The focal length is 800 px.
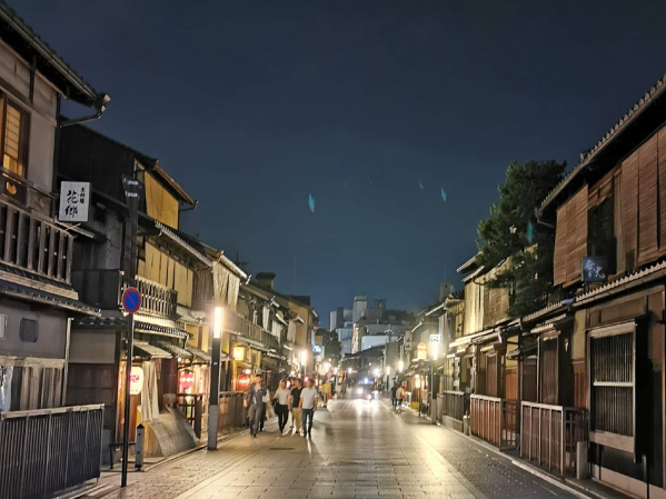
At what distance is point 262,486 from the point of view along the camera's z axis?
17.2m

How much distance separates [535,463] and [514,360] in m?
8.80

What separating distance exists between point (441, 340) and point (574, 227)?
31379mm

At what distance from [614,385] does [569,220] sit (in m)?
6.62

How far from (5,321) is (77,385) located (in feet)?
29.3

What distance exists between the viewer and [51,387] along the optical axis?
704 inches

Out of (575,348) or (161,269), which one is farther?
(161,269)

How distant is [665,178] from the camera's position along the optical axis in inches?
604

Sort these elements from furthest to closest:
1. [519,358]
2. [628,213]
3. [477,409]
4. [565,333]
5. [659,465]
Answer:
[477,409] → [519,358] → [565,333] → [628,213] → [659,465]

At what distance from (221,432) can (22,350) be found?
54.8 ft

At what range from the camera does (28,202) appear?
56.6 ft

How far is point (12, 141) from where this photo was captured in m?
16.9

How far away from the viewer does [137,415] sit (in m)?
24.6

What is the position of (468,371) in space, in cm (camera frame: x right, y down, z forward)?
(724, 653, 4211)

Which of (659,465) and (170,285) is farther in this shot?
(170,285)

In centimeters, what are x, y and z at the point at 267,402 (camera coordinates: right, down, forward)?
(-343, 805, 4181)

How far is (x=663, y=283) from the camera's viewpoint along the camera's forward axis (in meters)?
14.4

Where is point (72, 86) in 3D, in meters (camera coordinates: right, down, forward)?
(-6.07, -3.81, 18.98)

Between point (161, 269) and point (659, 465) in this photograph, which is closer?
point (659, 465)

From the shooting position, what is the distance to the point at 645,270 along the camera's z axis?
561 inches

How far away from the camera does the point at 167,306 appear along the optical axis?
2874 cm

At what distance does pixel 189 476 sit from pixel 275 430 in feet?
58.7

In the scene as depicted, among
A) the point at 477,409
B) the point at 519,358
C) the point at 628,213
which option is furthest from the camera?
the point at 477,409
